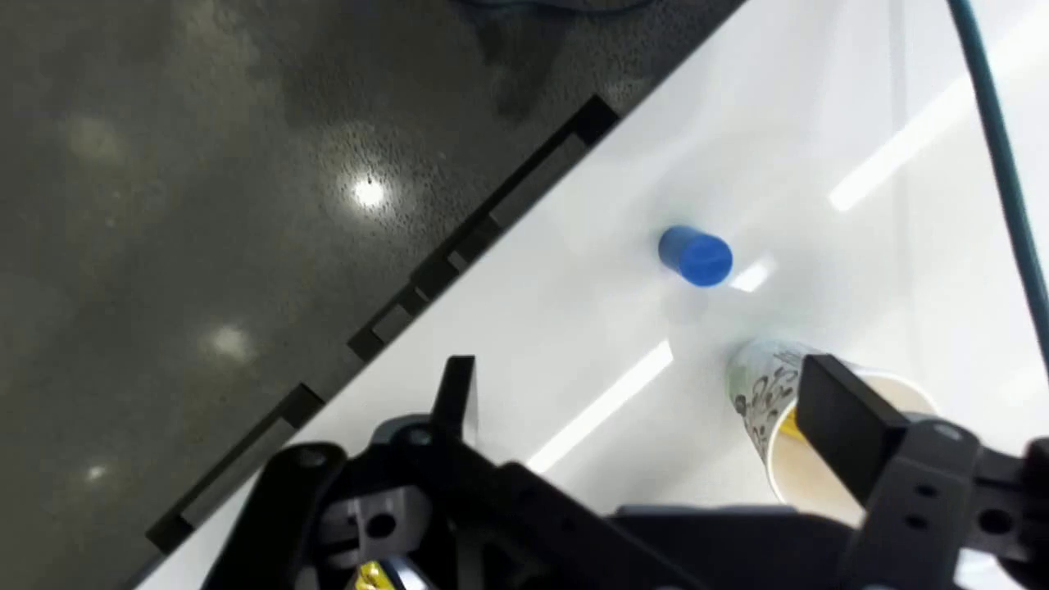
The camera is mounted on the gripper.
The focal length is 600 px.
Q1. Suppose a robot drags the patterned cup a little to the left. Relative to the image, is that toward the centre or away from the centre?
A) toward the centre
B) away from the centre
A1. A) toward the centre

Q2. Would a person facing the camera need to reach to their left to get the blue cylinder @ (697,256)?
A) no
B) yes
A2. B) yes

